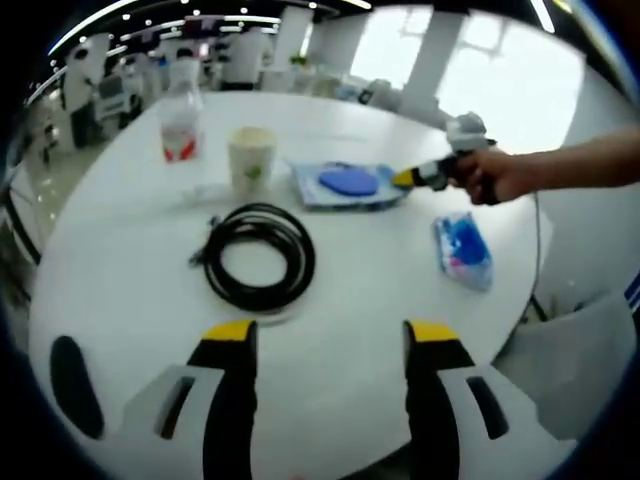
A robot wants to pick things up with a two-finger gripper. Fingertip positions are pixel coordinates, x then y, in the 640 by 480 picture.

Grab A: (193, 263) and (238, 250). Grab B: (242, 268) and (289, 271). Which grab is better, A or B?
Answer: A

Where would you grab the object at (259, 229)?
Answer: [[274, 258], [321, 258]]

